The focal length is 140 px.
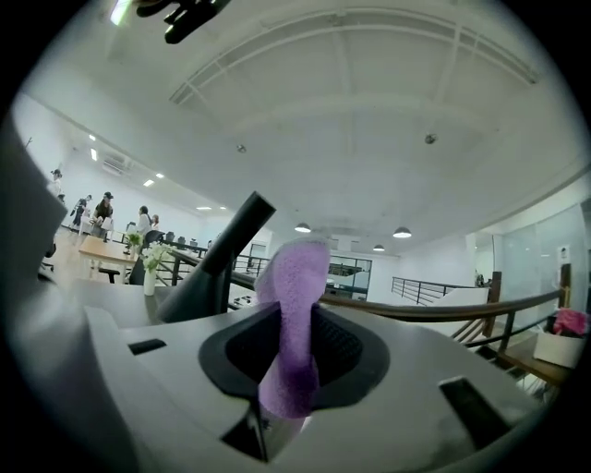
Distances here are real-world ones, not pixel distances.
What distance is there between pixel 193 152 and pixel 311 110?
7.666ft

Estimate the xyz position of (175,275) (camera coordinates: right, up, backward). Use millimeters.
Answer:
(-1195, -421, -1096)

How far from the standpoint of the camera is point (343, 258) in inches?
258.85

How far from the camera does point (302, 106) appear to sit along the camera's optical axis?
1906 mm

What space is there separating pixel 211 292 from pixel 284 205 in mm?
4765

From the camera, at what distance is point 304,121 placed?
216.0 centimetres

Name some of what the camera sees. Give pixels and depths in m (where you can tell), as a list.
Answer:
- handrail (435, 306)
- purple cloth (295, 287): 0.100 m
- dark lamp (213, 271): 0.200 m

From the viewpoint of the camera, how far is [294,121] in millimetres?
2181

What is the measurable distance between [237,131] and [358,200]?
3619 millimetres

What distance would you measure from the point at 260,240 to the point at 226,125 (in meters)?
4.51

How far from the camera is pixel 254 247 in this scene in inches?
232.09

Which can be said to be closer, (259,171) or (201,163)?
(201,163)

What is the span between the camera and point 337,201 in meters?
4.17

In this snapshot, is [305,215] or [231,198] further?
[305,215]

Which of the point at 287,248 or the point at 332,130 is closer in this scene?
the point at 287,248

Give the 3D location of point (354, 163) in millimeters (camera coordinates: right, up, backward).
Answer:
(1300, 1585, -2815)

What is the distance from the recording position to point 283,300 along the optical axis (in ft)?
0.32

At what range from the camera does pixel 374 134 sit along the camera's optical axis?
2087 mm
